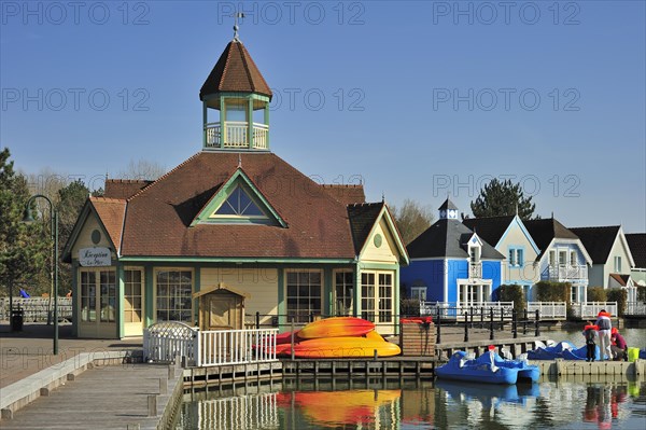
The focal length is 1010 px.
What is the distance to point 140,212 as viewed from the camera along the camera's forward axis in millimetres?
38062

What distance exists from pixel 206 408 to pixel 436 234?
44.4 metres

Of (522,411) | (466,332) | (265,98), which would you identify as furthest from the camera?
(265,98)

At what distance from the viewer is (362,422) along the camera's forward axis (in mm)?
23750

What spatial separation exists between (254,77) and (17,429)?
26630 millimetres

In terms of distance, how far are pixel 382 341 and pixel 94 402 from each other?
1380 centimetres

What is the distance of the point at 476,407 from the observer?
2652 cm

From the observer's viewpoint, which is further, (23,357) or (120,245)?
(120,245)

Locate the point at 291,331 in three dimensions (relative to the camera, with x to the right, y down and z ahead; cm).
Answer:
(-104, 382, 3309)

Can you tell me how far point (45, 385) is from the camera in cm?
2200

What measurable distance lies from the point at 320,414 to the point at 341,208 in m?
15.6

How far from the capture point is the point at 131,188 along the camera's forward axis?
40.9 meters

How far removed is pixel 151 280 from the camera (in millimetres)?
36625

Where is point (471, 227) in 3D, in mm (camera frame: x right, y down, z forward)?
(11158, 974, 75938)

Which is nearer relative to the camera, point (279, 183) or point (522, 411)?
point (522, 411)

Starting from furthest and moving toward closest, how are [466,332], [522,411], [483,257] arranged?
1. [483,257]
2. [466,332]
3. [522,411]

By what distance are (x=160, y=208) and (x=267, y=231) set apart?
4.24m

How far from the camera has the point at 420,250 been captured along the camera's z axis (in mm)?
67500

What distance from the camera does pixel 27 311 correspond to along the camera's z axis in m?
55.1

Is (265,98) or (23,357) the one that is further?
(265,98)

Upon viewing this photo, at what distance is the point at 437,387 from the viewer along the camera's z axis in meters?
30.3

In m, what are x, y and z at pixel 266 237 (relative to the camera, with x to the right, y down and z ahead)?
(-2.10, 0.84, 37.44)

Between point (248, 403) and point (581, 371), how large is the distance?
41.0ft
